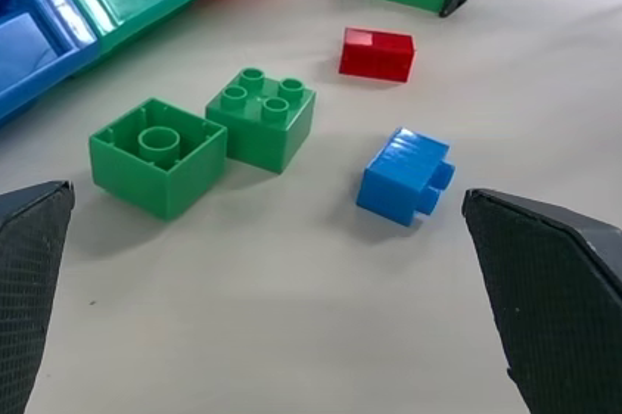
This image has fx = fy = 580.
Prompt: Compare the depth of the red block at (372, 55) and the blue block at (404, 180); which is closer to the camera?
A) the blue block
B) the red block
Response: A

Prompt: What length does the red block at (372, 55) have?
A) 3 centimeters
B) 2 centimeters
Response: A

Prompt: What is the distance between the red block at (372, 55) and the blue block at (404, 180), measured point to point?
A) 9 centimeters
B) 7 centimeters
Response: A

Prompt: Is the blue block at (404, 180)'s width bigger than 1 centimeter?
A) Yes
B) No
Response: A

